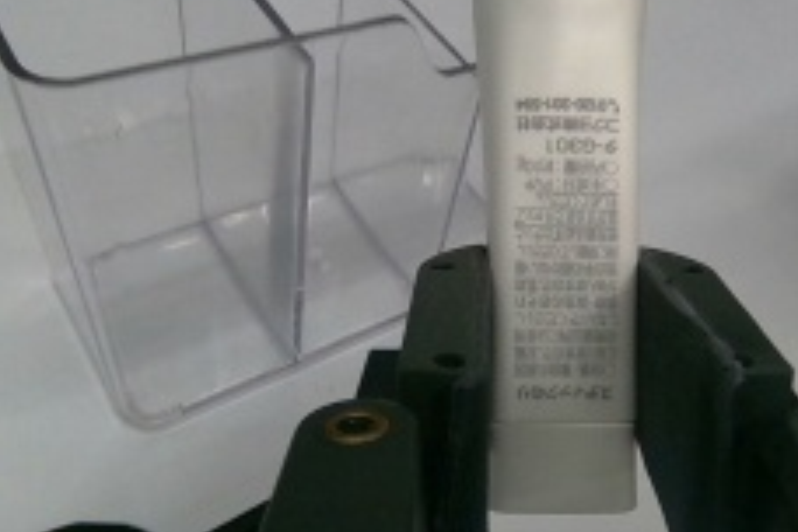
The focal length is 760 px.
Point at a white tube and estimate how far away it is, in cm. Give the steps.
Location: (561, 204)
Edges: (488, 201), (635, 201)
Size in the image = 635 − 488 = 147 px
Actual size ≈ 1.8 cm
Depth = focal length × actual size ÷ size in the image = 760 × 1.8 ÷ 147 = 9.3 cm
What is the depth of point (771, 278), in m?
0.269
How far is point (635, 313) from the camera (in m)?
0.098
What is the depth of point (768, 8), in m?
0.400
